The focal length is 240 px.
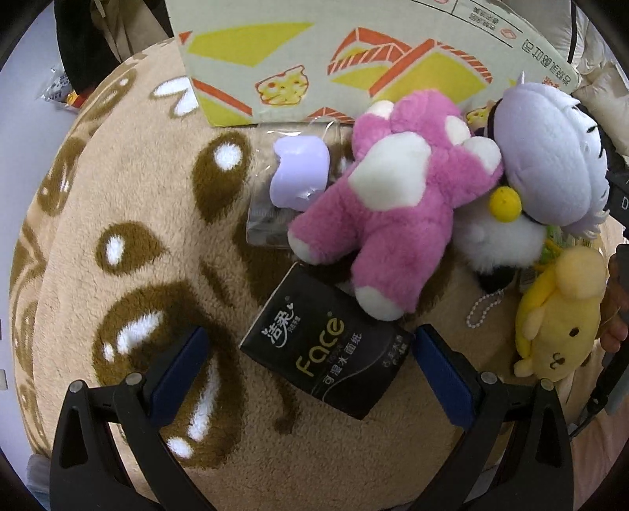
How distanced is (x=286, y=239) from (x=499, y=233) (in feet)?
0.342

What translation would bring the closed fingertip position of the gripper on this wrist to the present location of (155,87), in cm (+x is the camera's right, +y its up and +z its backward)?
(-15.0, 19.8, -2.3)

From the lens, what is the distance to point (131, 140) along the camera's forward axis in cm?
13.5

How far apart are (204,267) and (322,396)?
0.083m

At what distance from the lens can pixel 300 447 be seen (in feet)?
0.325

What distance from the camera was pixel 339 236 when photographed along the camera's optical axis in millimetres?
97

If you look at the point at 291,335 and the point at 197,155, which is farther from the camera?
the point at 197,155

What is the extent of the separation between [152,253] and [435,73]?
0.183m

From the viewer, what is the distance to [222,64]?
85 millimetres

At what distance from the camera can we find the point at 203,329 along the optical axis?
0.322 ft

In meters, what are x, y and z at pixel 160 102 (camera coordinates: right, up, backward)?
(-0.127, 0.130, -0.145)

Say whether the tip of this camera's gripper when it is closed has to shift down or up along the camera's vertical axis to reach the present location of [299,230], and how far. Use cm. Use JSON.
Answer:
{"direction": "up", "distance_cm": 4.6}

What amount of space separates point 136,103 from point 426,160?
24.4cm

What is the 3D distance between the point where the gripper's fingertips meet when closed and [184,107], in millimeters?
176

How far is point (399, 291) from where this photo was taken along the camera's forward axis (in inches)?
3.10

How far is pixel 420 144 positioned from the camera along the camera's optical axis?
0.290 ft

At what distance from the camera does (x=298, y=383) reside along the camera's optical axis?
0.288 ft

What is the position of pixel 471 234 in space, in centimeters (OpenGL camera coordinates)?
(7.8, 1.1, -9.9)

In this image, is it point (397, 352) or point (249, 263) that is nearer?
point (397, 352)

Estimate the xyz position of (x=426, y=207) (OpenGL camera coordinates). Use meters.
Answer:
(0.044, 0.019, -0.084)

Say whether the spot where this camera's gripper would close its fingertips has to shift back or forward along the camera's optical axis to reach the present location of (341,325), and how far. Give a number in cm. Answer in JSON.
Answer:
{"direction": "back", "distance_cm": 3.9}

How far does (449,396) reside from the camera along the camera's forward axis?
65 millimetres

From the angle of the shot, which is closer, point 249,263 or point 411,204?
point 411,204

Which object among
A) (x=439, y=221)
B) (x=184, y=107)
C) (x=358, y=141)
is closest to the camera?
(x=439, y=221)

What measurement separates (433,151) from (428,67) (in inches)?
2.13

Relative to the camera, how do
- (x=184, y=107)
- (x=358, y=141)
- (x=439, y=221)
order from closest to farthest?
1. (x=439, y=221)
2. (x=358, y=141)
3. (x=184, y=107)

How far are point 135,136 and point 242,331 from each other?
16.9 centimetres
